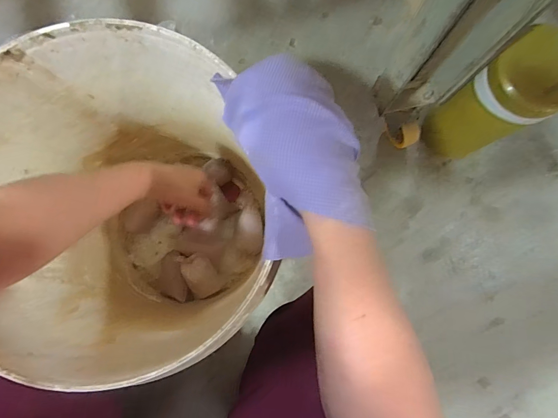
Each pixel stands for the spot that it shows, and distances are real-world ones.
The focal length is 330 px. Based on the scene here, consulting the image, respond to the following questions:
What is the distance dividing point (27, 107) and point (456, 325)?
723 millimetres

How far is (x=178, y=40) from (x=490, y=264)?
635 millimetres

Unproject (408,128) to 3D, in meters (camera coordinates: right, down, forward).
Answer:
(0.228, -0.140, 0.588)

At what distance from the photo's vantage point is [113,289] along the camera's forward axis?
1.593ft

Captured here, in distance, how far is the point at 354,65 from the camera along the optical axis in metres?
0.671

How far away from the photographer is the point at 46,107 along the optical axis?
35.4 cm

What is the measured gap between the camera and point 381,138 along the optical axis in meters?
0.649

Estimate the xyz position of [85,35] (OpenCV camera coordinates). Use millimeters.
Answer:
(-173, -155, 296)

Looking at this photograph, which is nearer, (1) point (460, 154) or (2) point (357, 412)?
(2) point (357, 412)

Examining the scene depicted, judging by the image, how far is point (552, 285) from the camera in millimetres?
593

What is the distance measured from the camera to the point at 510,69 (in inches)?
17.43

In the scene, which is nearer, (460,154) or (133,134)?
(133,134)

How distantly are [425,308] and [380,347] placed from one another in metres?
0.456

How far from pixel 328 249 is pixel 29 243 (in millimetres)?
223

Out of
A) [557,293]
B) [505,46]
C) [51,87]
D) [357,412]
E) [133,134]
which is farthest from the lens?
[557,293]

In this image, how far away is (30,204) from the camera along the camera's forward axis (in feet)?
0.821

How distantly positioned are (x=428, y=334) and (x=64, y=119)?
67.1 cm

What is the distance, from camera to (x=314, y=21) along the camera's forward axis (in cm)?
68.0

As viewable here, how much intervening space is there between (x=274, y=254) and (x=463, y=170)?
1.754 ft

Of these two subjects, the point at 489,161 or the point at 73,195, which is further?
the point at 489,161

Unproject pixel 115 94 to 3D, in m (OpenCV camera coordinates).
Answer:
(-0.194, -0.136, 0.392)

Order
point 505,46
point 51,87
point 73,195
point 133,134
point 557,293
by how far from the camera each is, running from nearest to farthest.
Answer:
point 73,195, point 51,87, point 505,46, point 133,134, point 557,293

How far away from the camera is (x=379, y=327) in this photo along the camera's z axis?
8.97 inches
